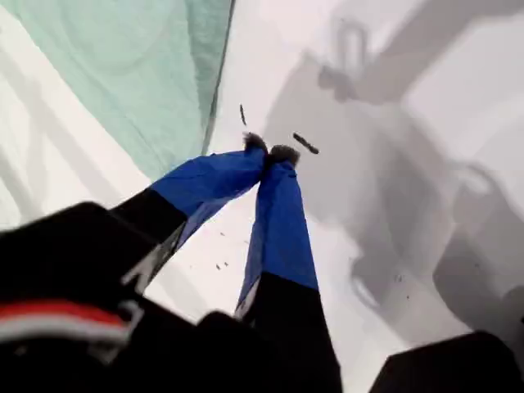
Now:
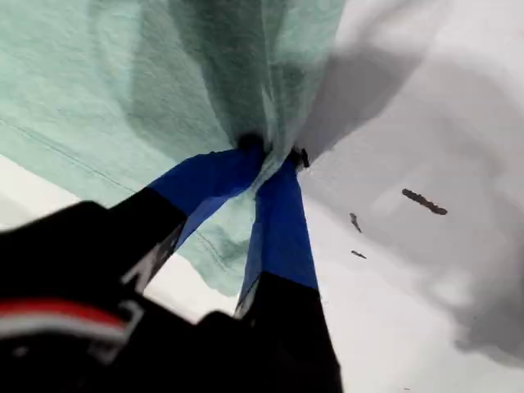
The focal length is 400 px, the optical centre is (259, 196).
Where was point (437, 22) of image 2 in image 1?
out of view
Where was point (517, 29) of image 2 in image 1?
out of view
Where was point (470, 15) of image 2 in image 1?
out of view
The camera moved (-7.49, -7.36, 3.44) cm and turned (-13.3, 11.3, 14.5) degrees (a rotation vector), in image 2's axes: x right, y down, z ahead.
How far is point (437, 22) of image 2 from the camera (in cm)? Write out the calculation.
Match in image 1: out of view, so can't triangulate
Depth by eye ≈ 10.0 cm
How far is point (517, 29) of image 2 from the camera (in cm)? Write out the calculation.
Match in image 1: out of view, so can't triangulate
Depth by eye ≈ 9.4 cm
